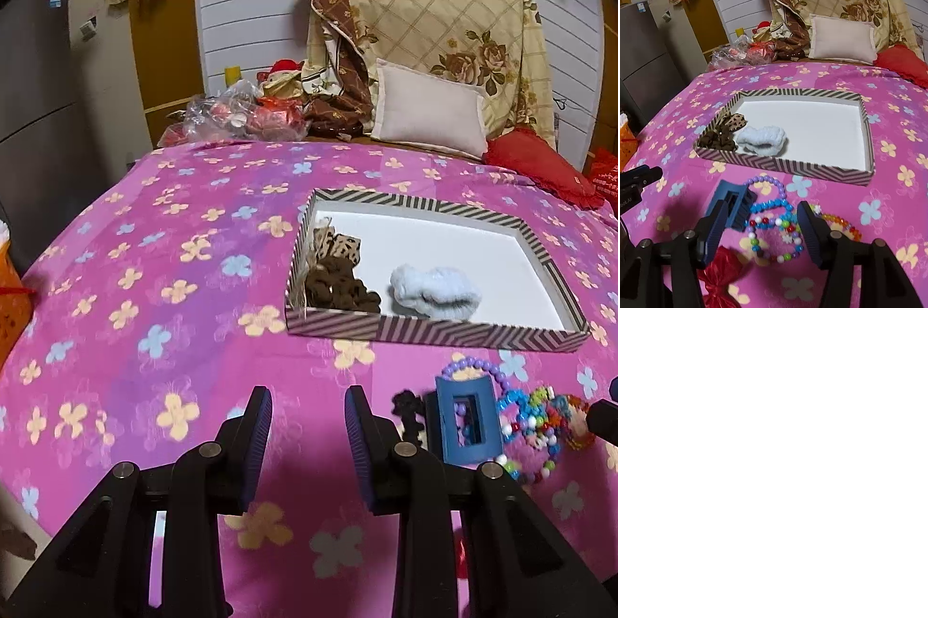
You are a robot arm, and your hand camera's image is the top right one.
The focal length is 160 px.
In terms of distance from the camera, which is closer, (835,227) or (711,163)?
(835,227)

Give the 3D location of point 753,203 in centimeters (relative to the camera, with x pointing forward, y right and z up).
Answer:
(21.9, -2.9, -7.2)

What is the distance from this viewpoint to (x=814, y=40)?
74.7 centimetres

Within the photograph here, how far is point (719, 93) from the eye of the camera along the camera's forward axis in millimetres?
561

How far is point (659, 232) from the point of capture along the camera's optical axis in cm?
20.9

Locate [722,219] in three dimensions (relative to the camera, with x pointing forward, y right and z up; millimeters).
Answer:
(97, -35, -45)

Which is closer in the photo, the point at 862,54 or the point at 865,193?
the point at 865,193

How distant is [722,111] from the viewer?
1.220 ft

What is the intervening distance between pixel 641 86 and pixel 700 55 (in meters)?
0.69

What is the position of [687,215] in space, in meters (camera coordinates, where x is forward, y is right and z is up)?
(0.229, -0.150, -0.106)

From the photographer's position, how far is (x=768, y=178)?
0.809 feet

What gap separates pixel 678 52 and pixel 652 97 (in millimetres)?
707

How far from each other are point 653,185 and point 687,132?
188 millimetres

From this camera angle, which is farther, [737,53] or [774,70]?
[737,53]

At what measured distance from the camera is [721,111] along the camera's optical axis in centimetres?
36.8

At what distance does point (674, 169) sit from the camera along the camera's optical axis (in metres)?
0.32

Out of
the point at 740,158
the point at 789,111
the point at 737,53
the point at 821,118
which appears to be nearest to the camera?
the point at 740,158

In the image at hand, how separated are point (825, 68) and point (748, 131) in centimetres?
47.4

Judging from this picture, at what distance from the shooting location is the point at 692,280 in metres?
0.04

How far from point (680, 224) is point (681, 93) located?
717mm

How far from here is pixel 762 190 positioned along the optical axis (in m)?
0.24

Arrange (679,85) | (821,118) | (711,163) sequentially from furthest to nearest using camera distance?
(679,85), (821,118), (711,163)

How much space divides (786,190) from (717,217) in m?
0.15
